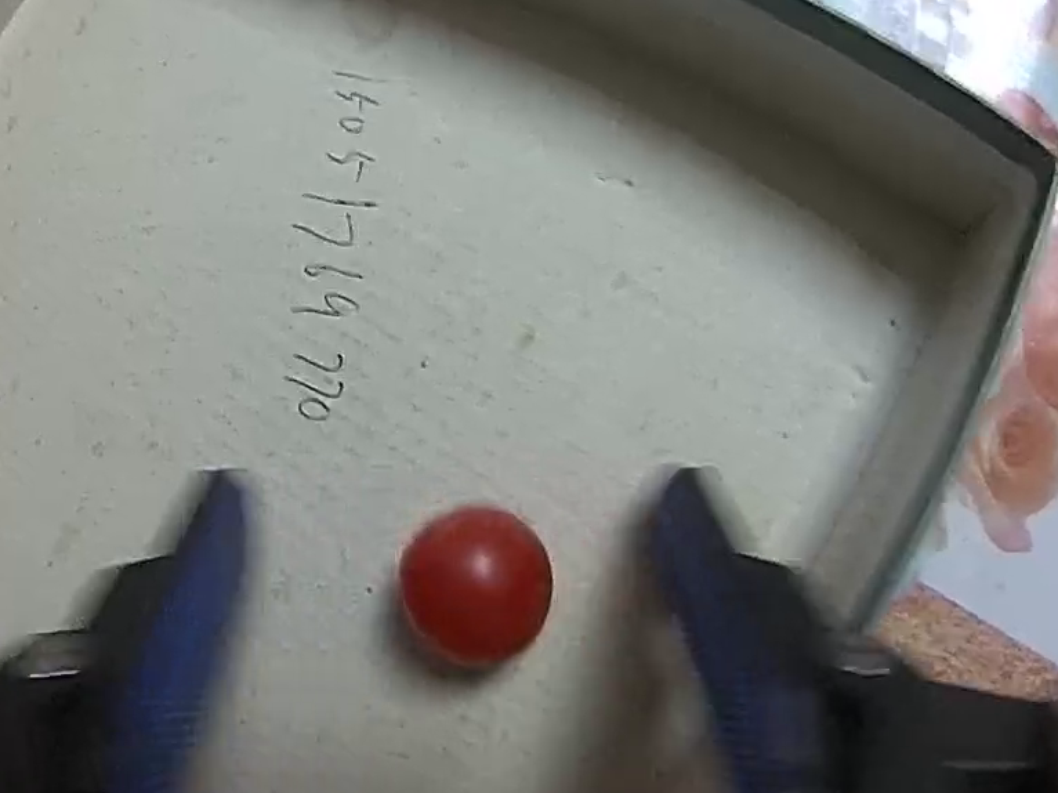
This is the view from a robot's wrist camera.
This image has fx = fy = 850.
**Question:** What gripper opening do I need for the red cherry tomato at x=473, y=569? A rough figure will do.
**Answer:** Approximately 2 cm.

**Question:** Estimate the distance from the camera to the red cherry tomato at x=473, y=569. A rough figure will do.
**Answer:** Approximately 11 cm.

